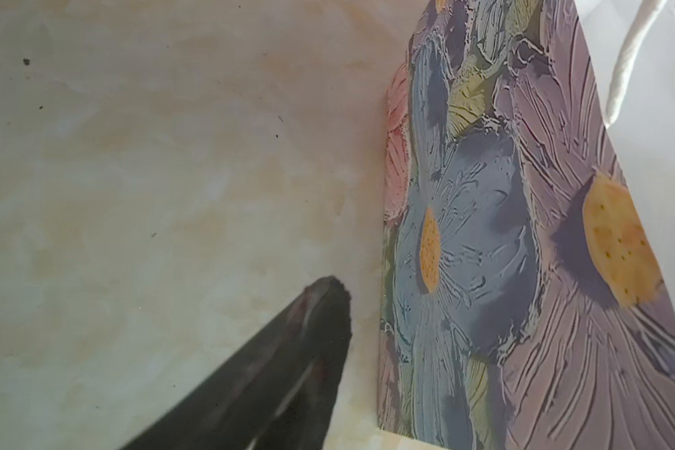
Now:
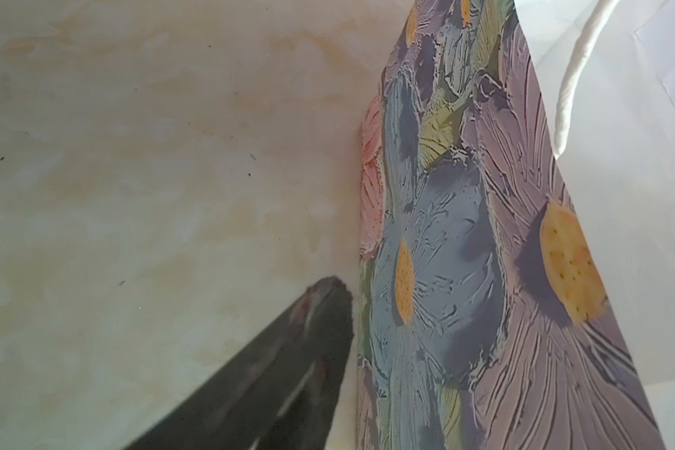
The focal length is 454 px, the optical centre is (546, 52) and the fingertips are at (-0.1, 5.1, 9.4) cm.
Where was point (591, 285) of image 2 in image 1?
[643, 266]
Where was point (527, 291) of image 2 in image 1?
[565, 268]
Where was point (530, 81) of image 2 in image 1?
[577, 44]
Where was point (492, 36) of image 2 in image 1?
out of view
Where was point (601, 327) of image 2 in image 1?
[653, 313]
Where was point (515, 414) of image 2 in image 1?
[548, 395]
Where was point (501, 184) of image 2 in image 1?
[539, 155]
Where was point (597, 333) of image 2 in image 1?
[648, 319]
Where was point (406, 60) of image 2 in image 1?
[435, 26]
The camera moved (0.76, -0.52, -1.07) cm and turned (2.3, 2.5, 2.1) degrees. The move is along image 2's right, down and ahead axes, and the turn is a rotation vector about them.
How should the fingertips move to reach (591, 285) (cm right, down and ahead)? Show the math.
Match in image 1: (643, 266)
Lens distortion: small
Corrected for the turn = (643, 266) rotated by (-2.3, -2.5, -2.1) degrees = (632, 283)
Shift in x = 632 - 591 = 41 px
Pixels from centre = 632 - 546 = 86 px
Depth = (focal length * move right - pixels from centre * move ahead) / shift = (454 * 0.76 - 86 * (-1.07)) / 41 = (345.04 - (-92.02)) / 41 = 437.06 / 41 = 10.7 cm
Right of the camera ~ 1.0 cm
Down from the camera ~ 5.1 cm
From the fingertips = (right, down, depth) - fingertips = (1.0, 5.1, 10.7) - (-0.1, 5.1, 9.4) = (1.1, 0.0, 1.3) cm
Would closing now pinch that exact spot? maybe
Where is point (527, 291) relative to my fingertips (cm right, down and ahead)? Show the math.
Match in image 1: (565, 268)
Lens distortion: small
Corrected for the turn = (565, 268) rotated by (-2.3, -2.5, -2.1) degrees = (554, 290)
Shift in x = 554 - 527 = 27 px
Pixels from centre = 554 - 546 = 8 px
Depth = (focal length * move right - pixels from centre * move ahead) / shift = (454 * 0.76 - 8 * (-1.07)) / 27 = (345.04 - (-8.56)) / 27 = 353.6 / 27 = 13.1 cm
Right of the camera ~ -0.5 cm
Down from the camera ~ 6.4 cm
From the fingertips = (right, down, depth) - fingertips = (-0.5, 6.4, 13.1) - (-0.1, 5.1, 9.4) = (-0.4, 1.3, 3.7) cm
Would closing now pinch that exact spot? no
